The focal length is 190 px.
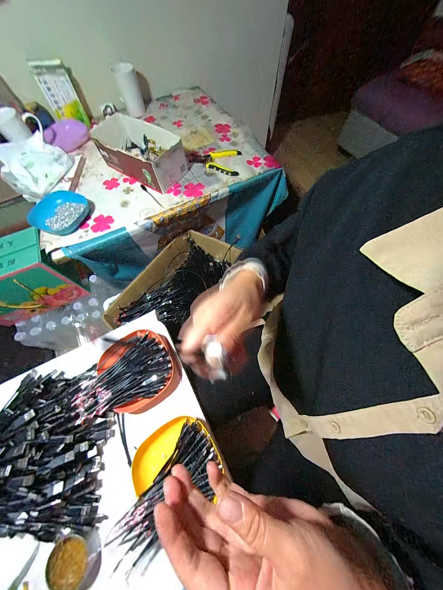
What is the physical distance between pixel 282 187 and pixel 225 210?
0.21 meters

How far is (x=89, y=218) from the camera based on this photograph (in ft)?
1.76

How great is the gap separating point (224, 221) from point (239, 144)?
0.25m

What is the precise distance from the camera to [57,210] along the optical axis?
21.07 inches

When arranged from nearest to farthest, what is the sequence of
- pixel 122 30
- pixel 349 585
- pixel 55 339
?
pixel 349 585 → pixel 122 30 → pixel 55 339

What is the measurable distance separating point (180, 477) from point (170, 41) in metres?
0.99

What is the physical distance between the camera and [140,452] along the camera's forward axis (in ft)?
1.09

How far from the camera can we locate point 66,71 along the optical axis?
1.893 feet

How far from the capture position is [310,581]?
120mm

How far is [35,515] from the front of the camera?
295mm

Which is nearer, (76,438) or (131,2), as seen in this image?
(76,438)

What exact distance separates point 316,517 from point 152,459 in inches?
11.17

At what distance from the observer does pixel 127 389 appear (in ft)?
1.17

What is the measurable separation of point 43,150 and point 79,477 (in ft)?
2.58

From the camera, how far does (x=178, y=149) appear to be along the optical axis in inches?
20.61

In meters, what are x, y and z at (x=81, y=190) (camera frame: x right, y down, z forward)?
(-0.429, -0.321, 0.584)

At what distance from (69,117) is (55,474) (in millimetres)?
1010

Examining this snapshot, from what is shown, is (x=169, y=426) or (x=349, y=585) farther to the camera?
(x=169, y=426)

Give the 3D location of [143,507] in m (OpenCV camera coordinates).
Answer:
(-0.118, 0.323, 0.290)

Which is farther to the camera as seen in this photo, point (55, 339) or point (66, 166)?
point (55, 339)

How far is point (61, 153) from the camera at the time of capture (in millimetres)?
559

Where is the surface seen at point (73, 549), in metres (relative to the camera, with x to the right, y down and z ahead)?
(-0.232, 0.399, 0.298)

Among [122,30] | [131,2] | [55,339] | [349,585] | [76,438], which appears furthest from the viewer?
[55,339]
